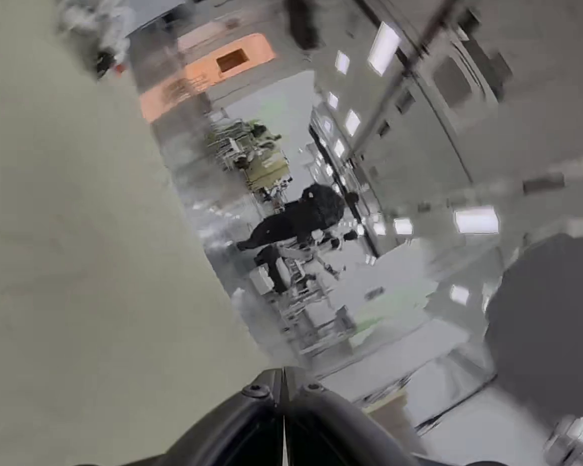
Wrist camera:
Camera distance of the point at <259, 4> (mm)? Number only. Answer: 5811
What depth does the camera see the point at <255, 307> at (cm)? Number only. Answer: 293
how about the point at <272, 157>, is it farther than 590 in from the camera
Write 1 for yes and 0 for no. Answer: 0
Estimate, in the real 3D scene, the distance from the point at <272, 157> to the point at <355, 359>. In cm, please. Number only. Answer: 525
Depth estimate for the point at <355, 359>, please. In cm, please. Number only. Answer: 340
